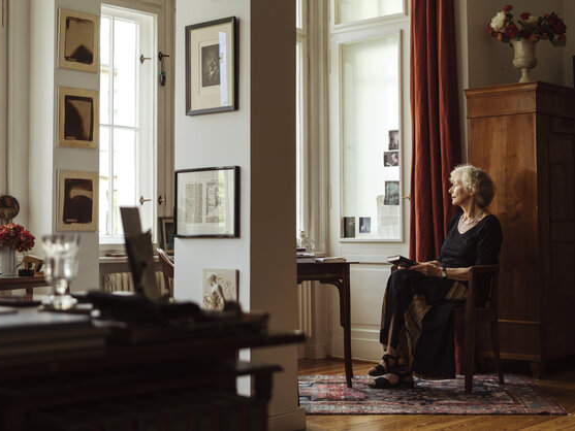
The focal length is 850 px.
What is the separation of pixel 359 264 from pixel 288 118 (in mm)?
2573

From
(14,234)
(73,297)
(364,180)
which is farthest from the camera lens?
(364,180)

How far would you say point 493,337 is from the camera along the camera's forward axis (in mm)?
5248

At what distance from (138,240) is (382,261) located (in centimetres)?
429

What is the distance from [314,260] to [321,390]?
82cm

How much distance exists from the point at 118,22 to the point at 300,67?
1.59 m

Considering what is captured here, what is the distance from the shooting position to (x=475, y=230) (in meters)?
5.30

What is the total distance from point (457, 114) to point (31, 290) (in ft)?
10.2

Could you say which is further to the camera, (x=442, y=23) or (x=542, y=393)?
(x=442, y=23)

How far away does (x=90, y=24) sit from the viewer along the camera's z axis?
5.20m

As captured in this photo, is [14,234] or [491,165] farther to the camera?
[491,165]

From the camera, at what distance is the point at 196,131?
4.22 m

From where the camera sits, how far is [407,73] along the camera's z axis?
6.35 m

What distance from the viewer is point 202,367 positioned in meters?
2.16

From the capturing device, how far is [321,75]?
6.72 meters

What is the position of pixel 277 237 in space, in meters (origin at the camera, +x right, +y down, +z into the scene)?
(-0.05, 0.11, 4.07)

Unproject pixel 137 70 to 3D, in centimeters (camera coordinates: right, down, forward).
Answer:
(-101, -98, 575)

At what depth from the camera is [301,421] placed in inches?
164

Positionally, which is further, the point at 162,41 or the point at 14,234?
the point at 162,41

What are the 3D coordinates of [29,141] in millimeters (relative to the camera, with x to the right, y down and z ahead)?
(-1542, -441, 5121)

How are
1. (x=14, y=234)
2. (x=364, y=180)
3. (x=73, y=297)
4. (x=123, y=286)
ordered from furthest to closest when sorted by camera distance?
(x=364, y=180)
(x=123, y=286)
(x=14, y=234)
(x=73, y=297)

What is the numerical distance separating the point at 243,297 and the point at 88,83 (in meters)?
2.01

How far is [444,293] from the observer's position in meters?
5.17
